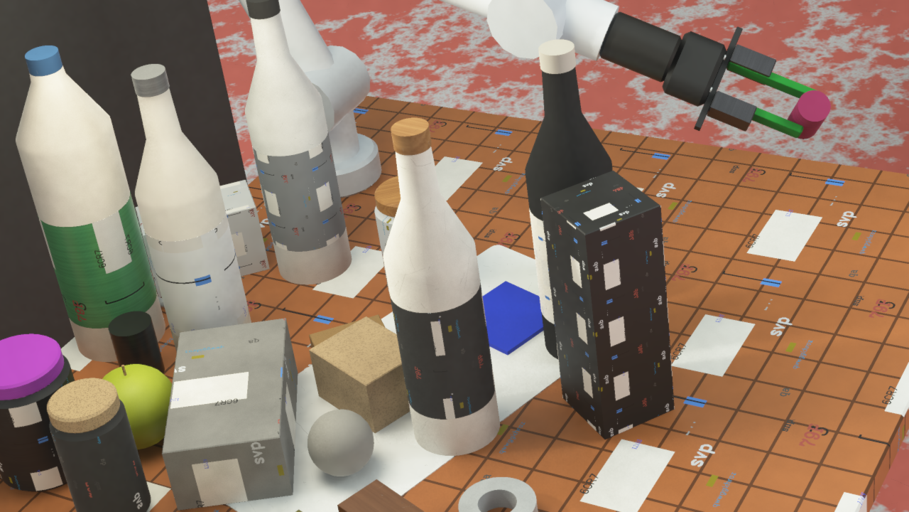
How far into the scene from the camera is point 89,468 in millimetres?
1360

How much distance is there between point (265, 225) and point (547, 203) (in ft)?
1.710

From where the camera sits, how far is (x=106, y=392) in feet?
4.468

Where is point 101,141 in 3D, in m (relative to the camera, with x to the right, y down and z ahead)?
(-0.321, -0.103, 1.512)

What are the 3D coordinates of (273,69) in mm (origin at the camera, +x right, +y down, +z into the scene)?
(-172, -177, 1581)

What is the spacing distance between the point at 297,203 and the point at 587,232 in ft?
1.361

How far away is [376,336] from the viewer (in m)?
1.500

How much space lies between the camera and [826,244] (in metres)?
1.634

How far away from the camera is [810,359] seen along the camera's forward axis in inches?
58.41

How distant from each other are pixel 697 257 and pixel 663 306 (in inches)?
10.56

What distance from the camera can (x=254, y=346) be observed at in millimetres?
1494

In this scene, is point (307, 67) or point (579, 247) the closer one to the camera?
point (579, 247)

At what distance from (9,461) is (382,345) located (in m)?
0.338

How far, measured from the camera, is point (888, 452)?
137.4 cm

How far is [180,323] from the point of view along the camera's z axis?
1.554 m

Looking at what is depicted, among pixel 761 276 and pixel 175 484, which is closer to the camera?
pixel 175 484

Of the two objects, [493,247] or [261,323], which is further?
[493,247]
